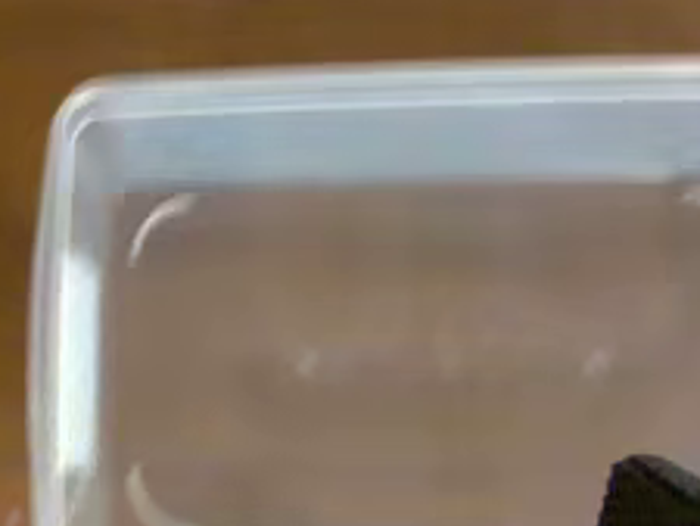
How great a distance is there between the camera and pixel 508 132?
0.419 metres

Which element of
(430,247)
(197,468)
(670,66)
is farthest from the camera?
(430,247)

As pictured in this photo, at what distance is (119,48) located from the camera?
1.564 ft

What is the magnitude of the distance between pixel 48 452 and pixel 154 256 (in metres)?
0.134

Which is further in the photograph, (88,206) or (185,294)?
(185,294)

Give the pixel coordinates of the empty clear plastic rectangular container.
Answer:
(496, 88)

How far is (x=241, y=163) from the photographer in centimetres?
44.0

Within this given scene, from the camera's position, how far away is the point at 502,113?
399mm

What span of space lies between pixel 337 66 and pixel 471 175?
3.15 inches

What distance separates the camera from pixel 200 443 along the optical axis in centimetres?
43.9

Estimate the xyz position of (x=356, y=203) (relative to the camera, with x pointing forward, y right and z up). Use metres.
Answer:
(0.469, 0.001, 0.027)

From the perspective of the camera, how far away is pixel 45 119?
18.32 inches

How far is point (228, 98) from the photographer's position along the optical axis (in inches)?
14.74

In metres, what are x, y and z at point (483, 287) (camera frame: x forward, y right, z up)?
(0.466, 0.055, -0.010)

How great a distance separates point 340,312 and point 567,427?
0.103m

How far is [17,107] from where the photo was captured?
0.465 metres

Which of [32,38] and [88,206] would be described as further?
[32,38]

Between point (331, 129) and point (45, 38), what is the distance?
168 millimetres
